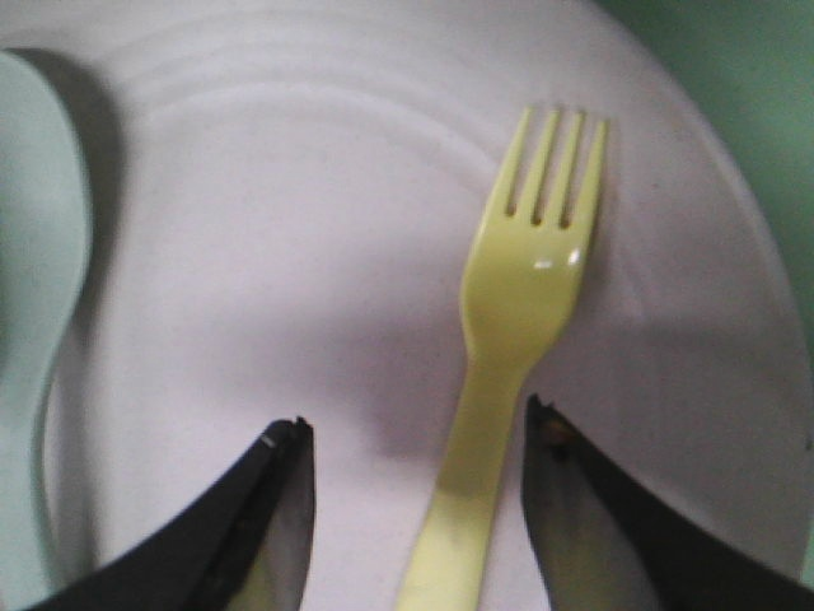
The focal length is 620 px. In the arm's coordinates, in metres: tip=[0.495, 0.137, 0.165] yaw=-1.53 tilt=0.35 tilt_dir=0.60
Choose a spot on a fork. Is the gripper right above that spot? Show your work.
Fork: at (515, 345)
Going straight down, the gripper lands at: (446, 413)
Offset right in the picture ≈ 0.018 m
Offset up in the picture ≈ 0.017 m
Picture right, in the arm's axes = (cos(yaw), sin(yaw)) = (cos(-1.53), sin(-1.53)) = (0.041, -0.999)
Picture up, in the arm's axes = (-sin(yaw), cos(yaw)) = (0.999, 0.041)
Move = offset right × picture right + offset up × picture up = 0.018 × (0.041, -0.999) + 0.017 × (0.999, 0.041) = (0.018, -0.017) m
Goal = tip + move = (0.495, 0.137) + (0.018, -0.017) = (0.513, 0.120) m
Length of the move = √(0.018² + (-0.017)²) = 0.025 m
Lined up (within 0.02 m)? 0.025 ≥ 0.02, so no
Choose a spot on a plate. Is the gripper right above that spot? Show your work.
Plate: at (294, 281)
Going straight down, the gripper lands at: (446, 413)
Offset right in the picture ≈ -0.038 m
Offset up in the picture ≈ 0.033 m
Picture right, in the arm's axes = (cos(yaw), sin(yaw)) = (cos(-1.53), sin(-1.53)) = (0.041, -0.999)
Picture up, in the arm's axes = (-sin(yaw), cos(yaw)) = (0.999, 0.041)
Move = offset right × picture right + offset up × picture up = -0.038 × (0.041, -0.999) + 0.033 × (0.999, 0.041) = (0.031, 0.039) m
Goal = tip + move = (0.495, 0.137) + (0.031, 0.039) = (0.526, 0.176) m
Length of the move = √(0.031² + 0.039²) = 0.050 m
Lined up (within 0.02 m)? 0.050 ≥ 0.02, so no
